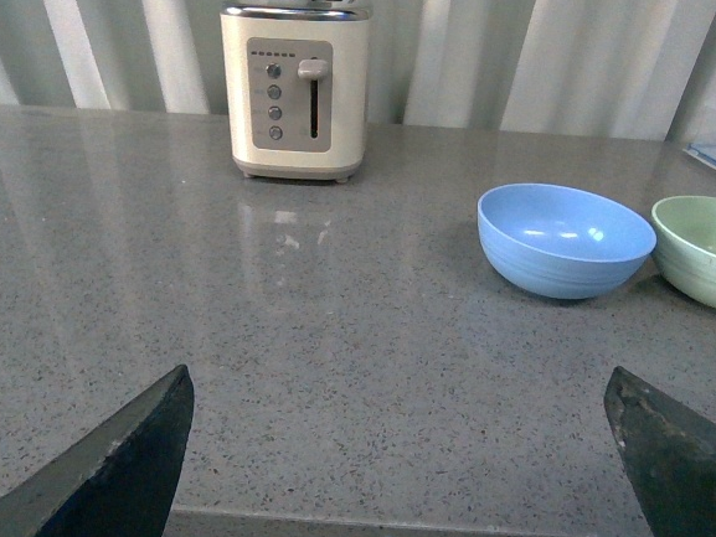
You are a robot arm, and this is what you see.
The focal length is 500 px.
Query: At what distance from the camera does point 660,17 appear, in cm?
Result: approximately 71.2 centimetres
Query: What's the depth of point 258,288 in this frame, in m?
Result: approximately 0.388 metres
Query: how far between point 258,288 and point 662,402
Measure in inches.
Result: approximately 13.0 inches
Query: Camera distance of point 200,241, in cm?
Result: approximately 44.9 centimetres
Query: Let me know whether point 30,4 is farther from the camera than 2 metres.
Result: no
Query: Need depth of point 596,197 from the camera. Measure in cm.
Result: approximately 42.8 centimetres
